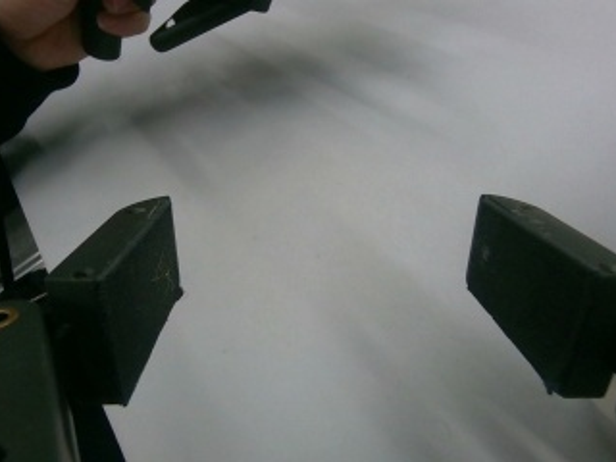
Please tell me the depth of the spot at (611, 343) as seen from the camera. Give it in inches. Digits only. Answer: 2.9
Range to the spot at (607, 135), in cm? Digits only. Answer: 19.8
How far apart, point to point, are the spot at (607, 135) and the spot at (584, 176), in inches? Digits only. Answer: 1.1
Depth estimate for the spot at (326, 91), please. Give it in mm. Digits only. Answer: 278
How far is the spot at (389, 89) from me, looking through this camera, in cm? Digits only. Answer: 26.1
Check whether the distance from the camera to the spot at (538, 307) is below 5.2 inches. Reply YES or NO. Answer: YES
